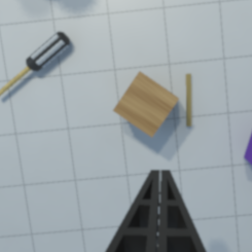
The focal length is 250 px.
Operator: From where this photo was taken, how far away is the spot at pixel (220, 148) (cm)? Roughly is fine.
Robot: That's 25cm.
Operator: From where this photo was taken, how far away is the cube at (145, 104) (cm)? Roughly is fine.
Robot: That's 22cm.
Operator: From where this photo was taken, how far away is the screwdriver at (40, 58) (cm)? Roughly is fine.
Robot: That's 25cm.
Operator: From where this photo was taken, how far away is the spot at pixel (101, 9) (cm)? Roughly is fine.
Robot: That's 25cm.
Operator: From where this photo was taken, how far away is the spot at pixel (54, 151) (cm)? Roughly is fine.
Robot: That's 28cm.
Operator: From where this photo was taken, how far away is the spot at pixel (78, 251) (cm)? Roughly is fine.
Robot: That's 29cm.
